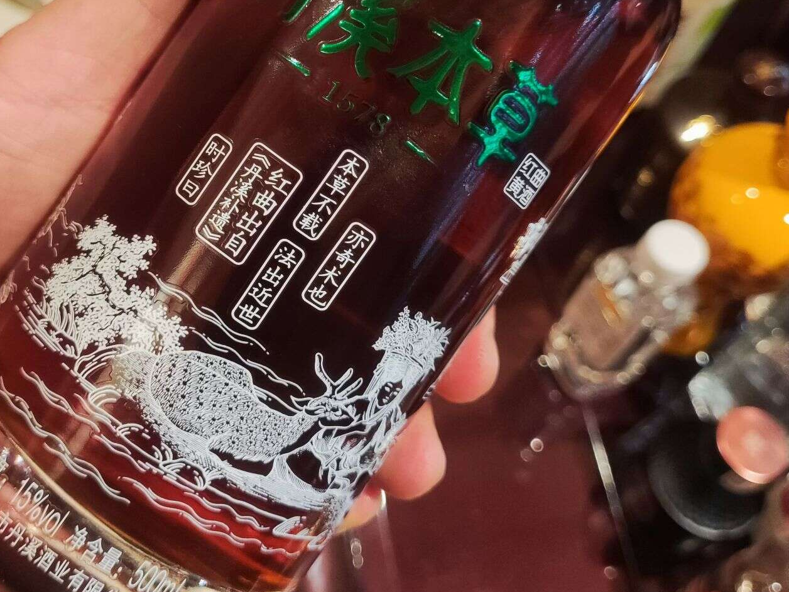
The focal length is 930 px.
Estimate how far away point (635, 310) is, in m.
0.470
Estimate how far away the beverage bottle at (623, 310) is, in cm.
49.9
